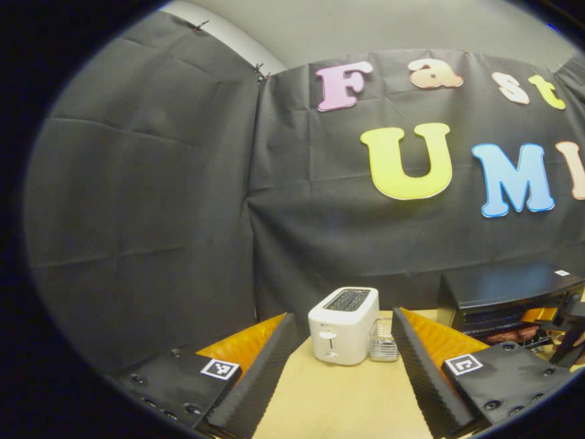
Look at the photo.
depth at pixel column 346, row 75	853 mm.
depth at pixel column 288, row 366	437 mm.
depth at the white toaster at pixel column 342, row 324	397 mm.
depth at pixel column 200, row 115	756 mm.
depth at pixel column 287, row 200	879 mm.
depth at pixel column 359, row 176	763 mm.
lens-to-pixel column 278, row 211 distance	888 mm.
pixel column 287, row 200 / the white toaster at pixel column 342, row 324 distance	603 mm.
